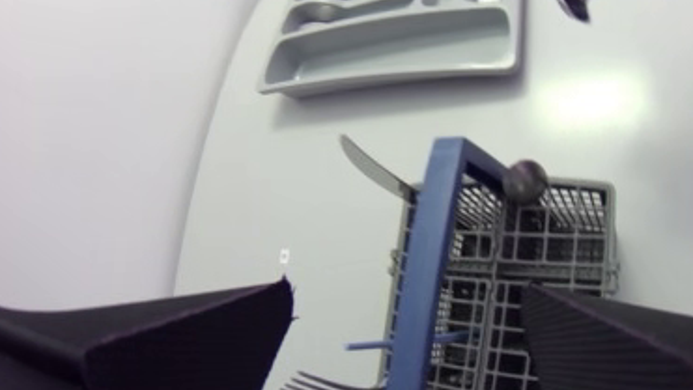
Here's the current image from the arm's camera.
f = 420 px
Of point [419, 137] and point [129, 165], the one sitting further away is point [129, 165].
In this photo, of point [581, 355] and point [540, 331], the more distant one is point [540, 331].
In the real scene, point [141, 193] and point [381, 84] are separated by 17 in, point to point.
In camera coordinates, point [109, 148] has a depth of 24 in.
